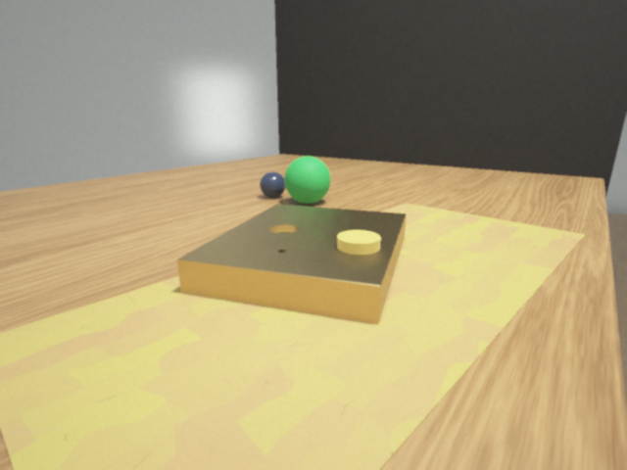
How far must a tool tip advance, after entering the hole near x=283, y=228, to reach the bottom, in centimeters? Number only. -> 0.7
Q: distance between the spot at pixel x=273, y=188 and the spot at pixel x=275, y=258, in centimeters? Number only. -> 30.7
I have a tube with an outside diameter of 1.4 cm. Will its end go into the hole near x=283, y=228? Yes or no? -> yes
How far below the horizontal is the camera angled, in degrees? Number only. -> 18
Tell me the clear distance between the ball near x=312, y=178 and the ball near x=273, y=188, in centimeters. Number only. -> 1.3
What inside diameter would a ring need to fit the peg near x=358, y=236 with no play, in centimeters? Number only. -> 3.3
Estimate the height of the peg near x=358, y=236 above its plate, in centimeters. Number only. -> 0.9
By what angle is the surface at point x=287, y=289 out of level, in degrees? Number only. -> 90
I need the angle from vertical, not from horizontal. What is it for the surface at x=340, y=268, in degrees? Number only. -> 90
